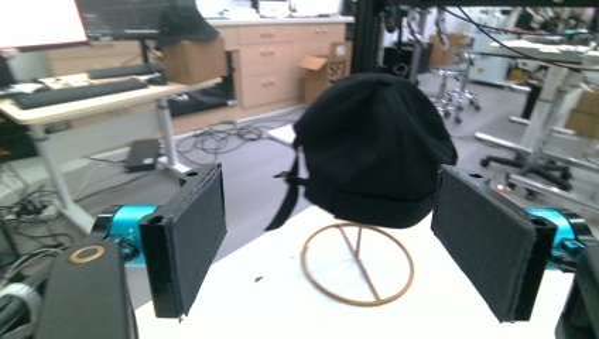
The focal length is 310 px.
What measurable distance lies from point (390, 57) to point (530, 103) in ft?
5.001

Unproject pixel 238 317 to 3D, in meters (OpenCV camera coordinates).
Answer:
(-0.072, 0.172, 0.356)

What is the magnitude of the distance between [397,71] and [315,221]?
11.601 feet

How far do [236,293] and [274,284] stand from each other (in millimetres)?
49

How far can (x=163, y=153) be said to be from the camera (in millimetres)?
2139

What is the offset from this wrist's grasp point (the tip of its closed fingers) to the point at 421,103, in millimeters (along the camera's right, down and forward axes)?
(120, -77, 212)

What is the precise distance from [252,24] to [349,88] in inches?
101.73

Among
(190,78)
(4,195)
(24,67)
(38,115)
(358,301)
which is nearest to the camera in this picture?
(358,301)

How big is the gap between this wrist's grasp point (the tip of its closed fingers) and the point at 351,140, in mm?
200

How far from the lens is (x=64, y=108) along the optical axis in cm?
104.3

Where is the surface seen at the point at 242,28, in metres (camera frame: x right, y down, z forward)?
(-0.480, -1.172, 2.550)

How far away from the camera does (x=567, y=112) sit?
2.637 meters

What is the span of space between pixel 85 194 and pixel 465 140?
8.977 feet

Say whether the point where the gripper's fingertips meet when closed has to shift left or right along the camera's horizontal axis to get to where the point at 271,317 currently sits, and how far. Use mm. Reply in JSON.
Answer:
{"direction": "left", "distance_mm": 42}

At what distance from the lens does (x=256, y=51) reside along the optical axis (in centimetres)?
271.7

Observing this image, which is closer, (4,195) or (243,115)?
(4,195)

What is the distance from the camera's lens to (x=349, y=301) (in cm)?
37.2

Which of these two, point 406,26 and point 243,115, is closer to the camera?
point 243,115

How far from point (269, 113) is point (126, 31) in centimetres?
166.6

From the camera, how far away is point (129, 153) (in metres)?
2.115

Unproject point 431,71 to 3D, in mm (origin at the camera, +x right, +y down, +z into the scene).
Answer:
(1404, -1046, 3255)

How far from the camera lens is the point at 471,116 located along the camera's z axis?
3081 mm

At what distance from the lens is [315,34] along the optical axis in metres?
3.065

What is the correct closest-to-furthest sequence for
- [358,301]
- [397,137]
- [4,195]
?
1. [397,137]
2. [358,301]
3. [4,195]

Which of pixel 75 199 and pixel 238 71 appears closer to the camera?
pixel 75 199

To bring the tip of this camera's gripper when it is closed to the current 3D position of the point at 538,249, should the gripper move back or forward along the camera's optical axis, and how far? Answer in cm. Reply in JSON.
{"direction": "back", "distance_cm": 4.9}

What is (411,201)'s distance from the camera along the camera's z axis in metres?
0.286
